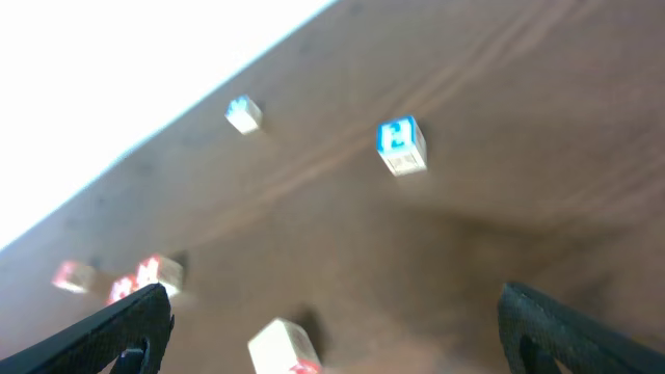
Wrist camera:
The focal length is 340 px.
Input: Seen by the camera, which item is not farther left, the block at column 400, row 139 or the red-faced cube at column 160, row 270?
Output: the block
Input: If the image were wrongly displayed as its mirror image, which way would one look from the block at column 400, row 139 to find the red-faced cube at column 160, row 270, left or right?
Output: right
